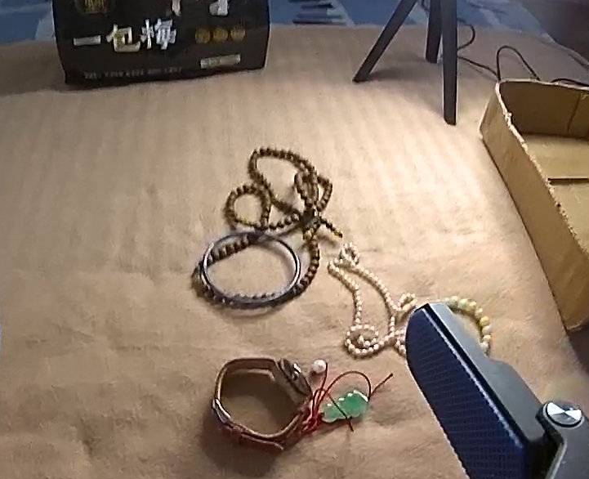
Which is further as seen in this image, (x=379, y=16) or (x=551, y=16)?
(x=551, y=16)

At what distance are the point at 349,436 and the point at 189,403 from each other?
0.100 meters

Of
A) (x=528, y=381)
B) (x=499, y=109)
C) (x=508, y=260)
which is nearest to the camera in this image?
(x=528, y=381)

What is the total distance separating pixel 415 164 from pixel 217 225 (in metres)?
0.201

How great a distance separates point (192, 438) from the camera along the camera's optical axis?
0.281m

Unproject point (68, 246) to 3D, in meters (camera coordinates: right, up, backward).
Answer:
(-0.173, -0.009, -0.361)

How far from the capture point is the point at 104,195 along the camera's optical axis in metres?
0.401

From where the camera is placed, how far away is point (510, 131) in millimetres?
420

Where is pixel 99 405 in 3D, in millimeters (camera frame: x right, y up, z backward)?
(-116, -107, -285)

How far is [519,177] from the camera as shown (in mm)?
420

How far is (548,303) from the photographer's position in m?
0.369

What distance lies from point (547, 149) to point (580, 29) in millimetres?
1579

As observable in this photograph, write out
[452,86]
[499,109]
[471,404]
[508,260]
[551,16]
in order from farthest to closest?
1. [551,16]
2. [452,86]
3. [499,109]
4. [508,260]
5. [471,404]

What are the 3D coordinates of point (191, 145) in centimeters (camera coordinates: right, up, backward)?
(-9.6, 8.7, -45.8)

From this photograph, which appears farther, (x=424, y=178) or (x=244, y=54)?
(x=244, y=54)

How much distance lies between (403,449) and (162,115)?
381 mm

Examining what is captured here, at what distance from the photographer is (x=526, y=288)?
1.241 feet

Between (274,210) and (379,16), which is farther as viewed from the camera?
(379,16)

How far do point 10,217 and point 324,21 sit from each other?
1.730ft

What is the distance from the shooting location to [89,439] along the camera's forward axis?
27.0 cm

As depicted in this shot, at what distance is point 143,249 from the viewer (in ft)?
1.216

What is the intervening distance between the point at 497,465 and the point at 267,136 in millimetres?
427

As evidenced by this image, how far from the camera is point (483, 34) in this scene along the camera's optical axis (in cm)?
69.2
